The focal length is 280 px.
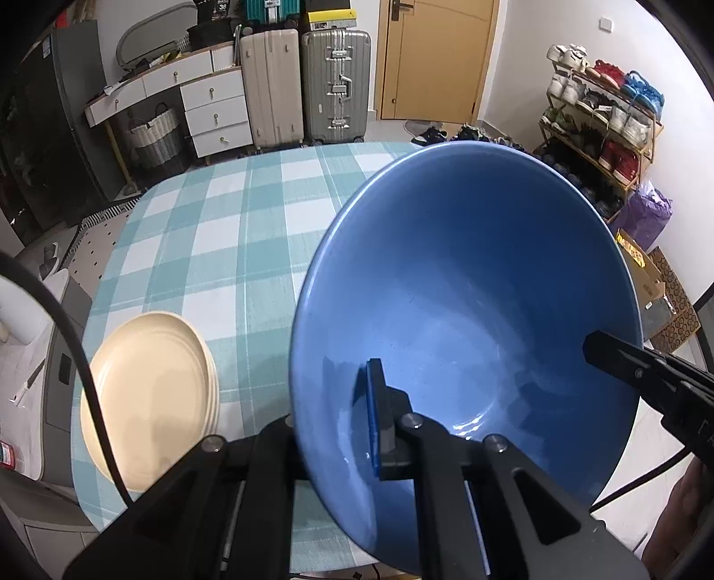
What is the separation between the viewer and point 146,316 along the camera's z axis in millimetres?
247

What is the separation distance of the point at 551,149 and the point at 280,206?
165.4 cm

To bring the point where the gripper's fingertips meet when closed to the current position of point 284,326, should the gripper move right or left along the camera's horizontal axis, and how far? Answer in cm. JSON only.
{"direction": "left", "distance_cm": 7.6}

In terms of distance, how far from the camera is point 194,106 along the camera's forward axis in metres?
0.990

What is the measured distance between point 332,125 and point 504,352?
5.037 feet

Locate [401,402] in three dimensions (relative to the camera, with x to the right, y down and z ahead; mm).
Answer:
(16, 36, 89)

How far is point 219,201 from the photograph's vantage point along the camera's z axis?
1.385 ft

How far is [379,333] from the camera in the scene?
120mm

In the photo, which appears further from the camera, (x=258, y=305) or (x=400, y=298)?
(x=258, y=305)

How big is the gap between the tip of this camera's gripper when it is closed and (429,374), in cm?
4.0

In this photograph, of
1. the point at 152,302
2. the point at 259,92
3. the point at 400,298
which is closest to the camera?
the point at 400,298

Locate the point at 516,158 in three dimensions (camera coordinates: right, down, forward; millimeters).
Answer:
(73, -62, 96)

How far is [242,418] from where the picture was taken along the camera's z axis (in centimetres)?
23.2

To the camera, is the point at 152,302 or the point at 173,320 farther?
the point at 152,302

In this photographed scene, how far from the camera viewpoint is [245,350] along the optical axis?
273 mm

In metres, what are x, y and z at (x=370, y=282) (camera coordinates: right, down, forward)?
(0.006, -0.006, 0.106)

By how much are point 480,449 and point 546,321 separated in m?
0.112

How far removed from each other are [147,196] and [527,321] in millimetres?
686

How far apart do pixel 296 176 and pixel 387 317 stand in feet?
1.414

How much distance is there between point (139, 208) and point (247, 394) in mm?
484

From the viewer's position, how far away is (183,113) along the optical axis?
1.086m

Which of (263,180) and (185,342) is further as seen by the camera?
(263,180)

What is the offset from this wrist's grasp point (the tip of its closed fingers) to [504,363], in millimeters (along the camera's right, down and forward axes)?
(89, 5, 12)

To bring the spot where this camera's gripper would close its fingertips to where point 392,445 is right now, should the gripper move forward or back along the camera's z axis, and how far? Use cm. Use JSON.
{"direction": "back", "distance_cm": 6.1}

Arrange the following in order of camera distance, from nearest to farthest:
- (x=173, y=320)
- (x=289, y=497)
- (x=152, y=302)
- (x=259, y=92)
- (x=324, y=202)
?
(x=289, y=497) < (x=173, y=320) < (x=152, y=302) < (x=324, y=202) < (x=259, y=92)

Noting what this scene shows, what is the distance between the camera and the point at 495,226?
0.415 ft

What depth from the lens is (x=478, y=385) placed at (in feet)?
0.458
